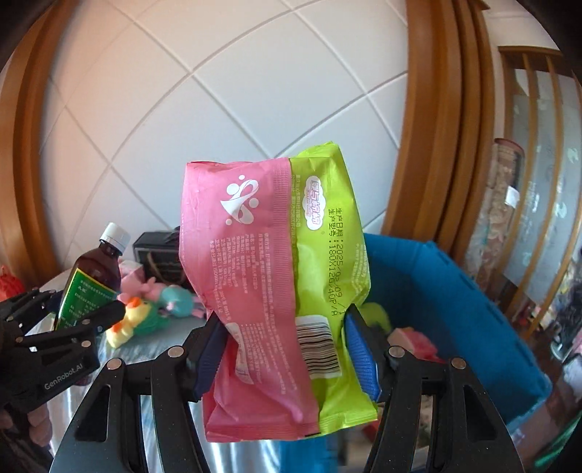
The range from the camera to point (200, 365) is three inches.
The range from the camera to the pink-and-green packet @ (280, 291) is four inches.
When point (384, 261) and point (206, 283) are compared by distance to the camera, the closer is point (206, 283).
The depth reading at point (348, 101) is twenty-four inches.
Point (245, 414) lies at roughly three inches from the camera.
